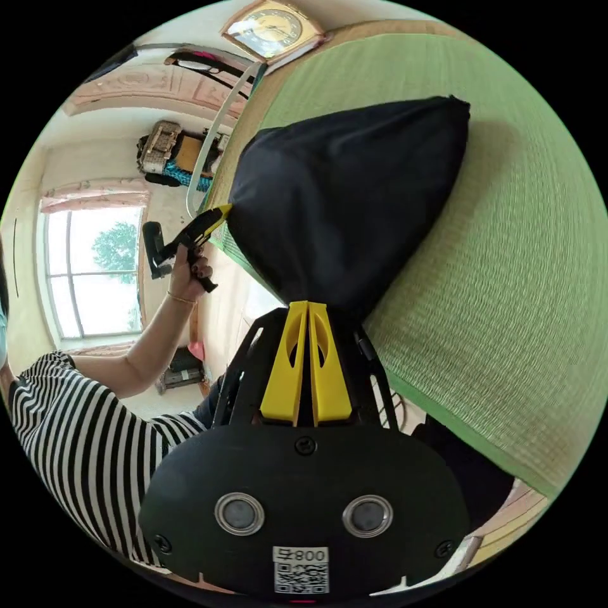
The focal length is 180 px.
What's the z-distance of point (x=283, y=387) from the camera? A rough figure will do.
0.07 metres.
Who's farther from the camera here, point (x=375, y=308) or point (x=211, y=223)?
Point (x=211, y=223).
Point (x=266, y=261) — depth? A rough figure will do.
0.22 metres.
